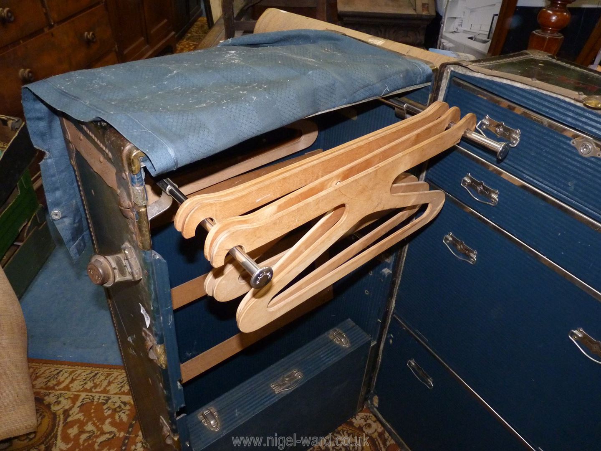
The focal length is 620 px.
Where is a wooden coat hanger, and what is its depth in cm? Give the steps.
Pixel: (294, 173)
Endpoints: (176, 224), (448, 109)
Span in pixels = √((448 - 176)² + (224 - 109)²) = 295 px
Physical span ≈ 36.9 cm
Distance from the camera = focal length · physical span / span in pixels = 620 · 36.9 / 295 = 77.6 cm
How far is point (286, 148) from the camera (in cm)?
121.8
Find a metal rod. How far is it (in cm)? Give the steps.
Pixel: (468, 133)
Endpoints: (381, 98), (507, 153)
Span in pixels = √((507 - 381)² + (153 - 98)²) = 137 px
Physical span ≈ 19.5 cm
Distance from the camera = focal length · physical span / span in pixels = 620 · 19.5 / 137 = 88.2 cm
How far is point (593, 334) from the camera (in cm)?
87.7
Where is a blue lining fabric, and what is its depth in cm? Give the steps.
Pixel: (206, 102)
Endpoints: (35, 144), (422, 63)
Span in pixels = √((422 - 35)² + (144 - 63)²) = 395 px
Physical span ≈ 55.5 cm
Distance from the camera = focal length · physical span / span in pixels = 620 · 55.5 / 395 = 87.1 cm
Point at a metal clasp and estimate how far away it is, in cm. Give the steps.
Pixel: (500, 130)
Endpoints: (480, 121), (519, 139)
Span in pixels = √((519 - 480)² + (139 - 121)²) = 43 px
Physical span ≈ 6.2 cm
Distance from the camera = focal length · physical span / span in pixels = 620 · 6.2 / 43 = 89.4 cm
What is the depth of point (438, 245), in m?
1.09
